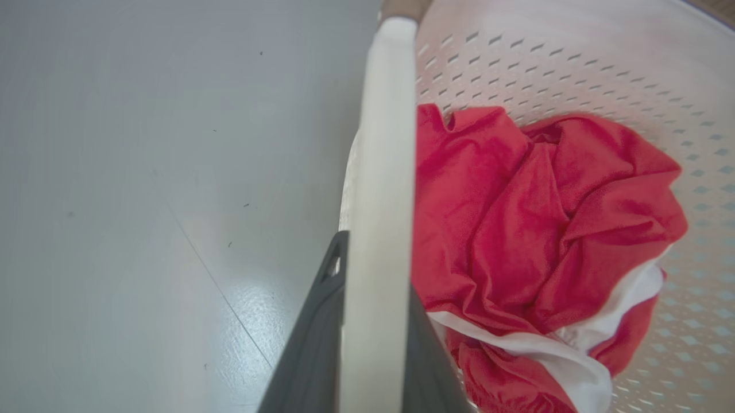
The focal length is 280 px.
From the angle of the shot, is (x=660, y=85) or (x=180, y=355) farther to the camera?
(x=180, y=355)

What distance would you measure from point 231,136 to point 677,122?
29.9 cm

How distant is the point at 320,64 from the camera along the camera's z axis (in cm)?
22.1

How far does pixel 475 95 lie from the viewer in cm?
17.0

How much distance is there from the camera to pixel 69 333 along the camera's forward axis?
0.600ft

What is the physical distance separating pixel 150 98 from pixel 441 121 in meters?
0.203

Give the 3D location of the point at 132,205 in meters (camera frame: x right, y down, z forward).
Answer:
(-0.162, 0.004, 0.191)

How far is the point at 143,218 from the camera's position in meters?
0.194

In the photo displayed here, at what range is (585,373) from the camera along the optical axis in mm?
140

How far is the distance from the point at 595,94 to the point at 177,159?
27.7 cm

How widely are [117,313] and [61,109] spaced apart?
147mm

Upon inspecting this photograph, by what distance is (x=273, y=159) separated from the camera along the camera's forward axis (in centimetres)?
21.5

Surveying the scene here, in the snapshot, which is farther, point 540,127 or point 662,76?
point 540,127

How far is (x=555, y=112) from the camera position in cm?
18.4

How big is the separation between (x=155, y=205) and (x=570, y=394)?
11.05 inches

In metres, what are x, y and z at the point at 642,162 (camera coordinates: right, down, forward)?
(0.178, -0.024, 0.173)

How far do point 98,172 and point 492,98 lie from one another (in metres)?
0.266

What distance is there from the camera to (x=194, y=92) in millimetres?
201

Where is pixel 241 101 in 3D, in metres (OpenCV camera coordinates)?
(-0.093, -0.073, 0.209)

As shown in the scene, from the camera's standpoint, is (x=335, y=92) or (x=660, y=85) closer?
(x=660, y=85)

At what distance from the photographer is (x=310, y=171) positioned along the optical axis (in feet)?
0.726
